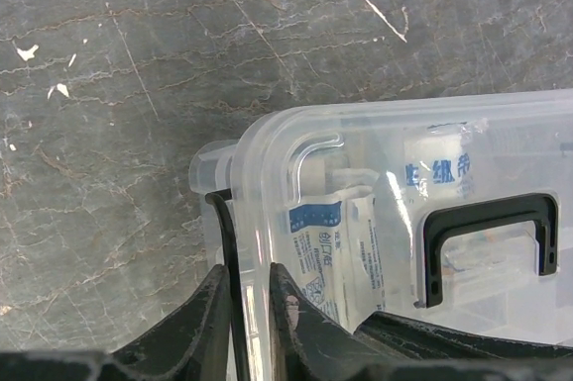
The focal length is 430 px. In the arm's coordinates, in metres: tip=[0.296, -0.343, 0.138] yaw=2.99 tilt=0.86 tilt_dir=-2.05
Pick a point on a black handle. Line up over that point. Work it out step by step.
Black handle: pixel (455, 221)
Spot straight below the gripper: (240, 270)
Gap right in the image ≈ 0.092 m
Gap up in the image ≈ 0.016 m
Image right, in the arm's axes = (cos(yaw), sin(yaw)) = (cos(2.99), sin(2.99)) = (-0.989, 0.151)
Image up, in the arm's axes = (-sin(yaw), cos(yaw)) = (-0.151, -0.989)
Move = gap right × image right + gap up × image up = 0.092 × (-0.989, 0.151) + 0.016 × (-0.151, -0.989) = (-0.093, -0.002) m
Goal = tip + move = (0.296, -0.343) + (-0.093, -0.002) = (0.203, -0.345) m
Length of the move = √((-0.093)² + (-0.002)²) = 0.093 m
Lined up to begin with (within 0.02 m)? 0.093 ≥ 0.02, so no
